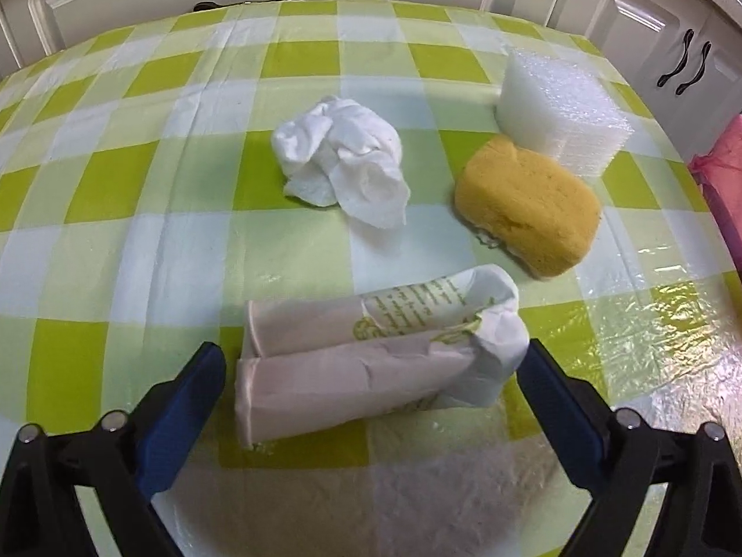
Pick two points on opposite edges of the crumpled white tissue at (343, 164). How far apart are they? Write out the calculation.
Real size ≈ 4.8 cm
Edges: (328, 206), (365, 106)
Size in pixels = √((365 − 328)² + (206 − 106)²) = 107 px
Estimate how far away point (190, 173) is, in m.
0.174
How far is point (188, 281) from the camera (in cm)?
14.3
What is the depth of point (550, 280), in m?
0.160
